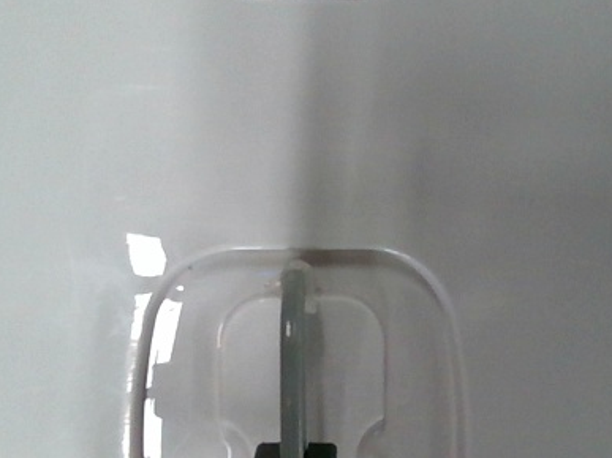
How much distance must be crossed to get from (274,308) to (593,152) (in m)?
0.116

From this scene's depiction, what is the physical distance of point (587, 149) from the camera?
19.6cm

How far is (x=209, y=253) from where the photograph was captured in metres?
0.198

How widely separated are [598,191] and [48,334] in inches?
7.11

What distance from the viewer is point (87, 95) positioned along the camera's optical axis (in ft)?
0.633

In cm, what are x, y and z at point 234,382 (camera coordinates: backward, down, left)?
(-19.8, 5.0, 2.3)

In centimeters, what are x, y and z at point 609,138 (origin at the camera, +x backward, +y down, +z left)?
(-19.6, -3.0, -9.9)

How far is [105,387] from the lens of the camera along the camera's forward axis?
0.194 meters

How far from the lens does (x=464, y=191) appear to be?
198 mm

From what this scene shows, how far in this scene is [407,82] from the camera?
19.5 centimetres

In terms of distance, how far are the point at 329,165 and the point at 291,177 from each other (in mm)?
13

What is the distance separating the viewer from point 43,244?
190 millimetres

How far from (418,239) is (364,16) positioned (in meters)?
0.073

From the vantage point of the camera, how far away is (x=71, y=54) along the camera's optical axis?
0.192m

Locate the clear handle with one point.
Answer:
(294, 354)
